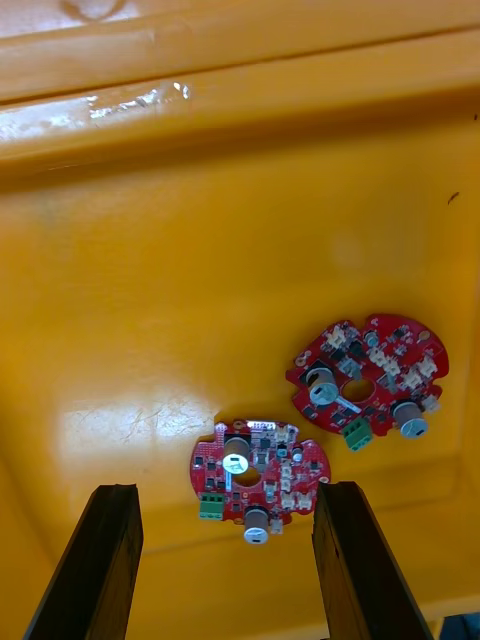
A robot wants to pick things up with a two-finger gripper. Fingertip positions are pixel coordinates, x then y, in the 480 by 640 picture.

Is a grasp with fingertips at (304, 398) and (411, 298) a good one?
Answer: Yes

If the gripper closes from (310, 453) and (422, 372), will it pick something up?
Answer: No

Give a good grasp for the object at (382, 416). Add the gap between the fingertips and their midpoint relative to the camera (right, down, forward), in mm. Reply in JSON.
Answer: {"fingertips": [[329, 425], [451, 344]], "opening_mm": 87, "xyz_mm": [96, 46, 238]}

